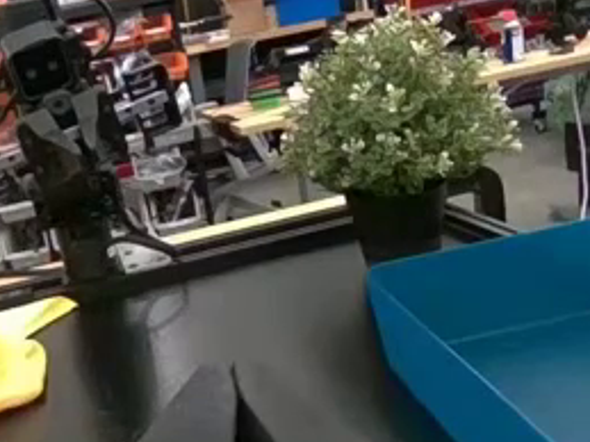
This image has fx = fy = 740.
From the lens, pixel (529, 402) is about 45 cm away.
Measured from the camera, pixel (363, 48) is 61 cm away.
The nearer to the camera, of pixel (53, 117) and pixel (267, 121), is pixel (53, 117).
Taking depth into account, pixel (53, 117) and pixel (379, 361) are 32 cm apart.
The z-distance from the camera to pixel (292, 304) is 65 cm.
